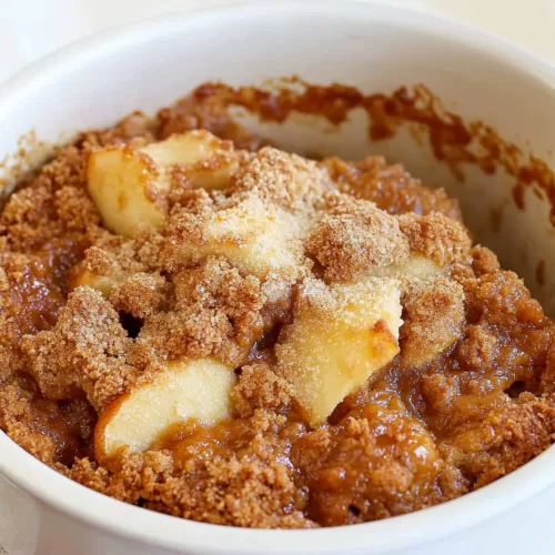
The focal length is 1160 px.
<question>Looking at this photo, what's the depth of the golden apple piece at x=150, y=177 (centimeters)? Return JSON.</question>
<answer>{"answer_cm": 29.2}</answer>
<question>The golden apple piece at x=150, y=177, length end to end (centimeters)? Return JSON.</question>
<answer>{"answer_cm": 3.8}</answer>
